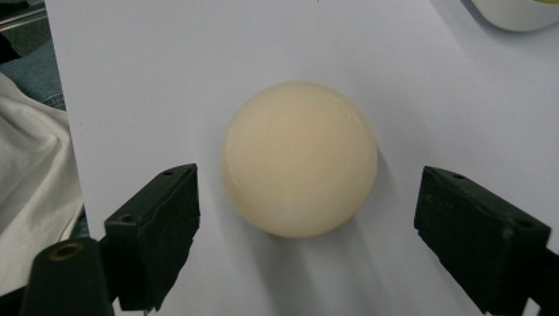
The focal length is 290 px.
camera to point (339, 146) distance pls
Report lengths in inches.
4.5

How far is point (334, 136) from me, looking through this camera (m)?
0.115

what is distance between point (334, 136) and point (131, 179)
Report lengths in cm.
10.9

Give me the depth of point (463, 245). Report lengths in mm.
74

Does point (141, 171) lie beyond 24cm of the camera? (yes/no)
No.

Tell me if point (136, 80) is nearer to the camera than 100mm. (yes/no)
No.

